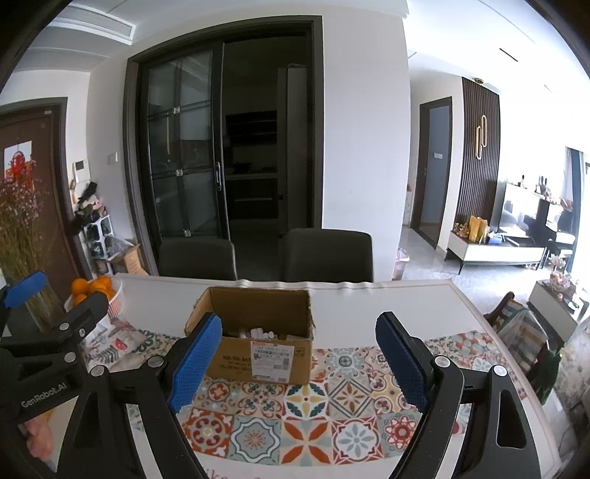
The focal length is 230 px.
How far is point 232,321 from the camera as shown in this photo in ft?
1.726

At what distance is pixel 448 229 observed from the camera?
241.4 centimetres

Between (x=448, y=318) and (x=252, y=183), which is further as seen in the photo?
(x=252, y=183)

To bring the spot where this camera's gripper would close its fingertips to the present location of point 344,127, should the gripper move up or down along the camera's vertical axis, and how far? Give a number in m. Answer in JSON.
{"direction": "up", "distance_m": 0.841}

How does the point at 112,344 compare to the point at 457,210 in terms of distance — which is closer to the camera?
the point at 112,344

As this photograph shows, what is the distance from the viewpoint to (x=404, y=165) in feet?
4.466

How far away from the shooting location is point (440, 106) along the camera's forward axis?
218.9 cm

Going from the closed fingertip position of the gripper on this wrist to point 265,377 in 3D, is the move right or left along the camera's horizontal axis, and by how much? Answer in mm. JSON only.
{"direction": "left", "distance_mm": 66}

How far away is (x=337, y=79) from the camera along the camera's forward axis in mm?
1114

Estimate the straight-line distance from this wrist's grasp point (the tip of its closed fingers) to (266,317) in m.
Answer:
0.406

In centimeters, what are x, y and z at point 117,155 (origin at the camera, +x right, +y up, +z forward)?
(-148.6, 81.1, 130.0)

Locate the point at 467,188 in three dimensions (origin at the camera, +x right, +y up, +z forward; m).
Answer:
(2.003, 0.778, 2.071)

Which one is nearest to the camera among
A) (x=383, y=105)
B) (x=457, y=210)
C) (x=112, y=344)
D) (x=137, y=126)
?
(x=112, y=344)

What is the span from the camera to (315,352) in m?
0.505

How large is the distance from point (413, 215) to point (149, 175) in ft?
12.235

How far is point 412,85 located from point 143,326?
441.9 cm

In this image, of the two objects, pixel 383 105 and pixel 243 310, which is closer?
pixel 243 310

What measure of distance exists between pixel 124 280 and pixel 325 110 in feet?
4.707

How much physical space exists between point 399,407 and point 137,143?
7.134ft

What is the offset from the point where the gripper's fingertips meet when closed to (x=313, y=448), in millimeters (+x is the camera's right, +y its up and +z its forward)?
(25, -304, 160)

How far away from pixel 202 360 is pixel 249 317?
445mm

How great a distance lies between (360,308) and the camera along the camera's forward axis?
64.9 cm

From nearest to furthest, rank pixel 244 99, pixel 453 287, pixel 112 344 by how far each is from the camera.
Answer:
pixel 112 344 < pixel 453 287 < pixel 244 99

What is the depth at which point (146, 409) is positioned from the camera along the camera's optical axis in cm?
4.8

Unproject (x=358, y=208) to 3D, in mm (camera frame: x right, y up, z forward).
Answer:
(413, 314, 1507)

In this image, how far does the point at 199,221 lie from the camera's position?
1.690m

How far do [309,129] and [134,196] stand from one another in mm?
1486
